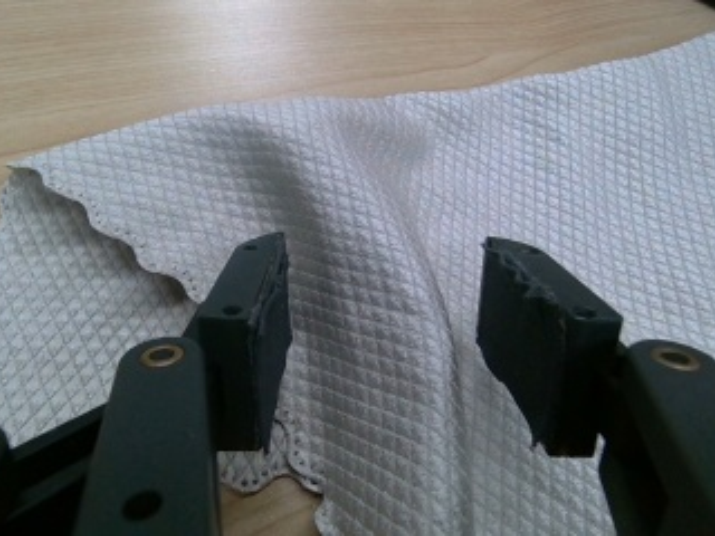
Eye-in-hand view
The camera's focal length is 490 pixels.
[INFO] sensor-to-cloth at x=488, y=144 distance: 0.14 meters
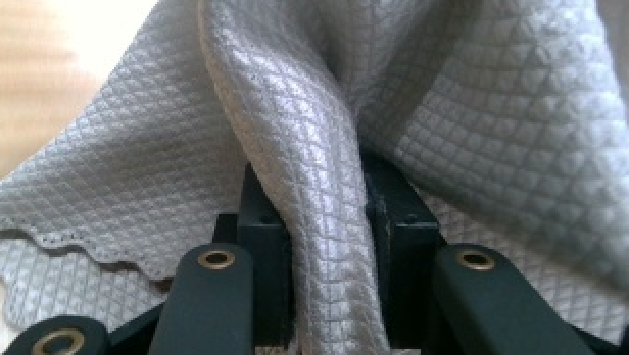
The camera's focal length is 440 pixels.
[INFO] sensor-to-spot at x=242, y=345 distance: 0.06 meters
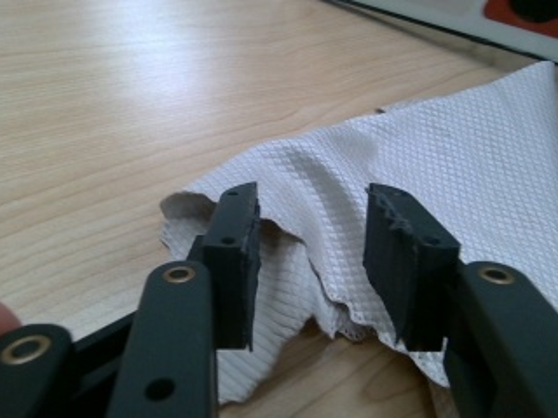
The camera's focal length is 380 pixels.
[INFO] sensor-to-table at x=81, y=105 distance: 0.18 meters
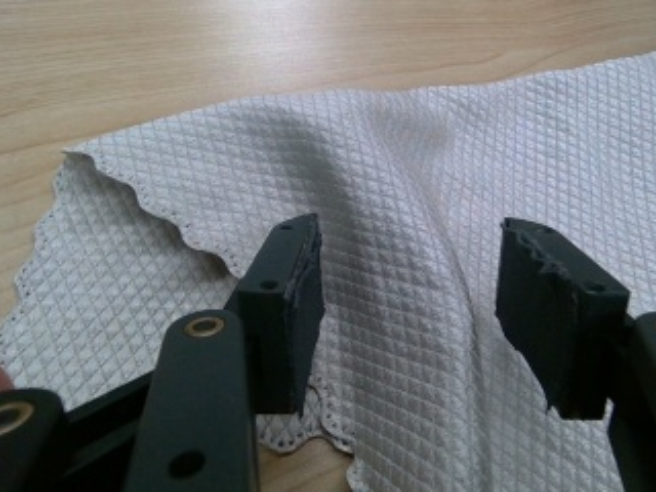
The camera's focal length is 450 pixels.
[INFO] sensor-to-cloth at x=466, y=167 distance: 0.12 meters
